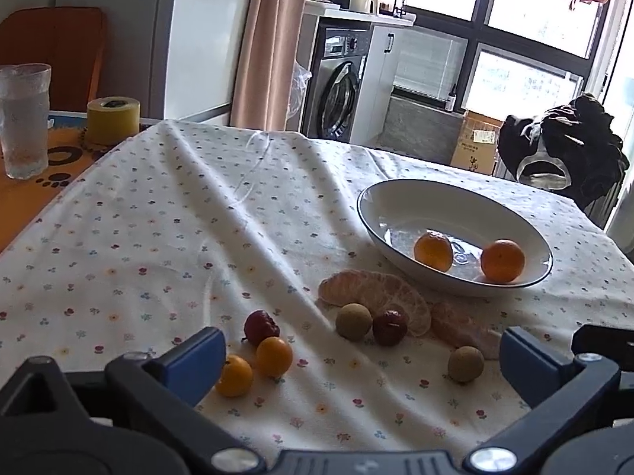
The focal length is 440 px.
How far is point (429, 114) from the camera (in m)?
2.917
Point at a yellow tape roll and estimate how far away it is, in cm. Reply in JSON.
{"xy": [110, 119], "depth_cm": 51.8}
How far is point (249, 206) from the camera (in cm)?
45.5
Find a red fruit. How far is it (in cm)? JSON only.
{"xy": [258, 327], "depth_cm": 28.4}
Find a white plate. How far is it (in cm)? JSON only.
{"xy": [397, 209], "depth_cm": 48.6}
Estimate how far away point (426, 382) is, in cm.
29.7
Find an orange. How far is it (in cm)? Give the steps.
Position in the image: (502, 257)
Endpoints: (503, 240), (503, 283)
Apparent size = 283 - 240 = 43 px
Actual size ≈ 4.1 cm
Depth = focal length × actual size / apparent size = 440 × 4.1 / 43 = 42.0 cm
